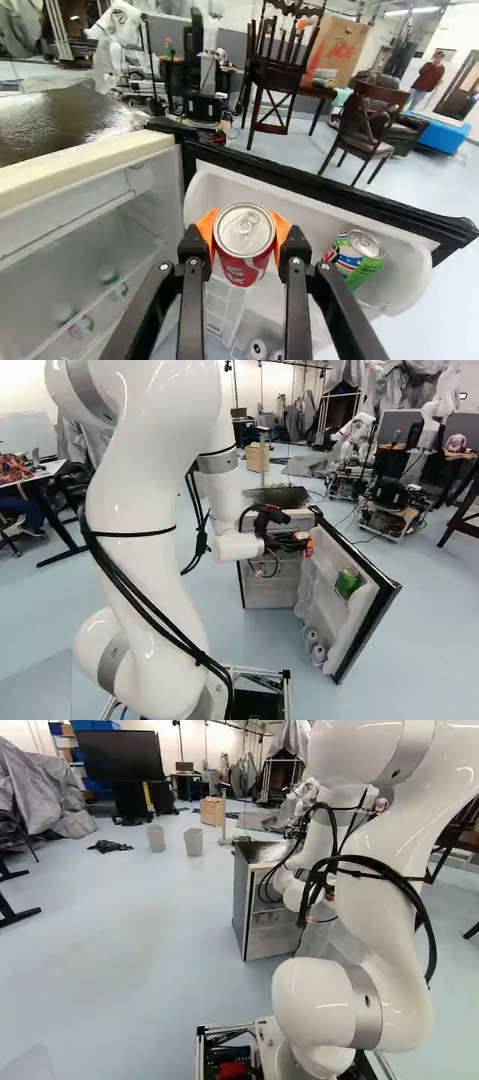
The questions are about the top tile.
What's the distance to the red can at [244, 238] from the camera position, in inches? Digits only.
6.7
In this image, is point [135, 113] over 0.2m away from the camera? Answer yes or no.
yes
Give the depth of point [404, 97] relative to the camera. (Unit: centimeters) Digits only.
123.6
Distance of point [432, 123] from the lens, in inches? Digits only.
112.8
